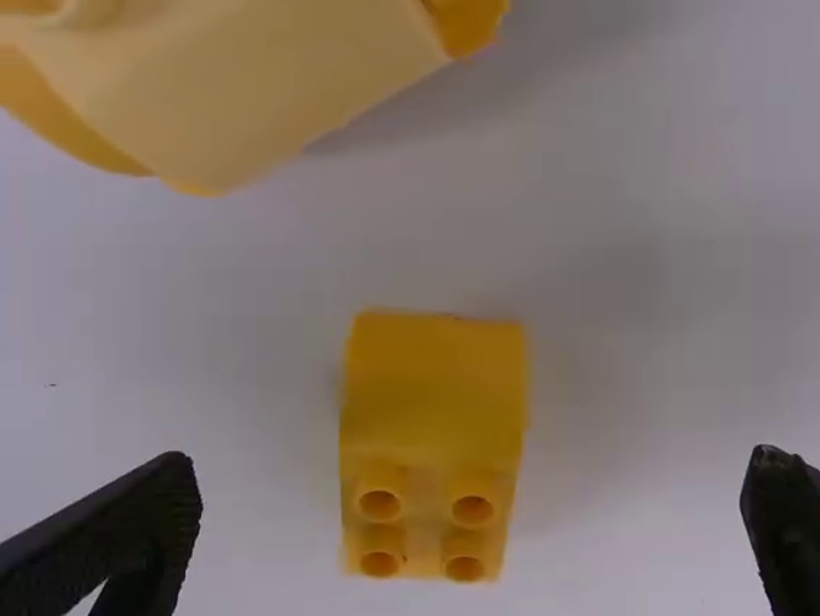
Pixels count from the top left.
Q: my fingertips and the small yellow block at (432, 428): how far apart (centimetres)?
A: 1.3
